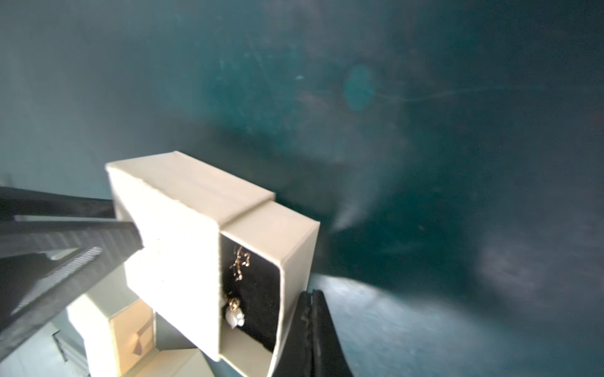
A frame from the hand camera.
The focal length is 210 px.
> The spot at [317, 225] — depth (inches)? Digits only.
3.8
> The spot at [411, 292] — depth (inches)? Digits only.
3.6
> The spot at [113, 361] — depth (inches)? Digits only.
6.8
